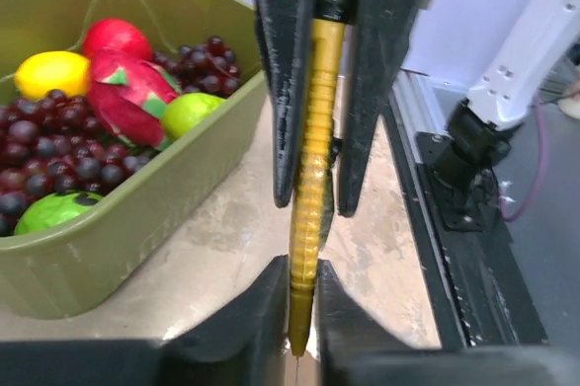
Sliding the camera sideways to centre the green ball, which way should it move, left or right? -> left
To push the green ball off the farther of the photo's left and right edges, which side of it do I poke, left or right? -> left
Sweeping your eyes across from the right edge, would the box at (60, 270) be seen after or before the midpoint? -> after
